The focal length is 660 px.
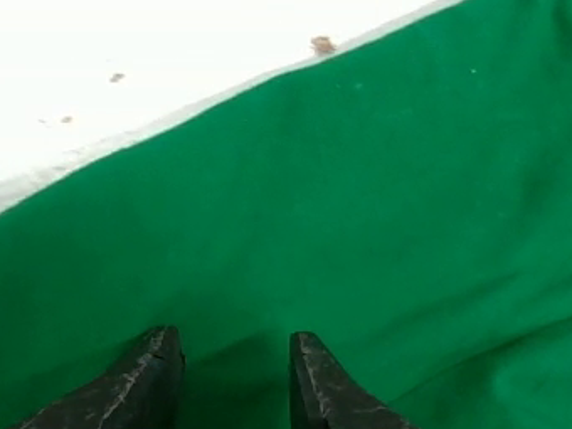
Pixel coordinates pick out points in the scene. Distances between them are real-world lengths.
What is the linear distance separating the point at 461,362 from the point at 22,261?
125 mm

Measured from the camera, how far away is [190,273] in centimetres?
15.7

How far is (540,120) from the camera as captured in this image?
21.2 centimetres

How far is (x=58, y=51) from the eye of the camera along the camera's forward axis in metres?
0.148

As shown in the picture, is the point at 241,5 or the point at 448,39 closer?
the point at 241,5

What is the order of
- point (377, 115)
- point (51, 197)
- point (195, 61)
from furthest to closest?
point (377, 115) → point (195, 61) → point (51, 197)

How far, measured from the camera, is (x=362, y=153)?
18.2cm

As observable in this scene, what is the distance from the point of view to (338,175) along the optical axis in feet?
0.585

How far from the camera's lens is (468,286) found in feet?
0.631

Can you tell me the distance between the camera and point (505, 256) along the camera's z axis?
19.9 centimetres

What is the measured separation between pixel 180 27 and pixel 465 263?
102 mm

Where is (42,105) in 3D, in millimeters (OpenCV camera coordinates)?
(-54, -24, 146)

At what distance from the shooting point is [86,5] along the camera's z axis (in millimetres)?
152

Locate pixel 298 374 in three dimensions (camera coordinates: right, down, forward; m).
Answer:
(0.002, 0.027, 0.110)

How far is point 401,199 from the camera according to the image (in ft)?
0.614

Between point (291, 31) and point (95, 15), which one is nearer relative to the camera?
point (95, 15)

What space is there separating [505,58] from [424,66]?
0.032 metres

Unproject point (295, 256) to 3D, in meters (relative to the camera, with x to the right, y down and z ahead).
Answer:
(0.002, 0.011, 0.170)

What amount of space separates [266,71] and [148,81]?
0.031 metres

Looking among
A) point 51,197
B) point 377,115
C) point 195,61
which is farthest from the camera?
point 377,115

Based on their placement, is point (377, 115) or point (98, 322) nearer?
point (98, 322)

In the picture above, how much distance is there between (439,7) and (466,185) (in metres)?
0.052

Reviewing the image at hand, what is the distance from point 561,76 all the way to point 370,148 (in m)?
0.076
